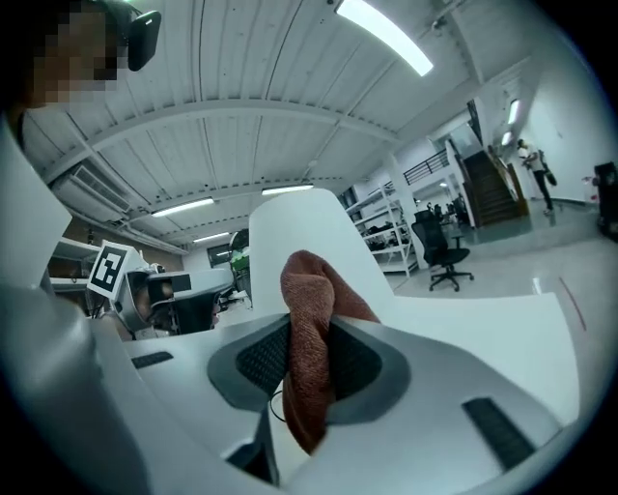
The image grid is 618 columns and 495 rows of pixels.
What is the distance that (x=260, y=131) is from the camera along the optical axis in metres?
1.726

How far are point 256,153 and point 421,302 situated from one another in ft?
9.189

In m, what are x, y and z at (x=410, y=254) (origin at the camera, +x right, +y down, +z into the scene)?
(2.418, 0.214, 3.143)

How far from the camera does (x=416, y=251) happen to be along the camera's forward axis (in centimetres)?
260.0

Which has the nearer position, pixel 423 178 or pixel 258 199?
pixel 258 199

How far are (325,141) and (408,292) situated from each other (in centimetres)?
282.0

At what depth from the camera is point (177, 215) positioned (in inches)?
112.99

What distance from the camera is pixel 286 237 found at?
16.3 centimetres

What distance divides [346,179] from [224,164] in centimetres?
313.6

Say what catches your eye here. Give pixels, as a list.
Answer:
- lamp (388, 35)
- cloth (307, 318)

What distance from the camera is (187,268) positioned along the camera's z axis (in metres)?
3.862

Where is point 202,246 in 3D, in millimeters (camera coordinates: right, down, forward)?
(-3529, 4, 4100)

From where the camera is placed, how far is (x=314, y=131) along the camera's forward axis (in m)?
2.034

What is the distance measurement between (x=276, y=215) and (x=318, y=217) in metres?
0.049

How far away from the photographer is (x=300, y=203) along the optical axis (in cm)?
17.0

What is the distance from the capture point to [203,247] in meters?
4.128

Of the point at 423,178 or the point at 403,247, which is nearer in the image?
the point at 403,247

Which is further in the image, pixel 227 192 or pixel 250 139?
pixel 227 192
